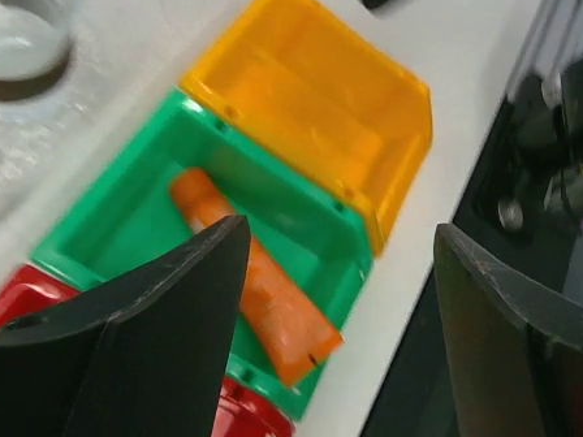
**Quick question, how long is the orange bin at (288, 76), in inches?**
~7.0 in.

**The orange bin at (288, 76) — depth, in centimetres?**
~42.5 cm.

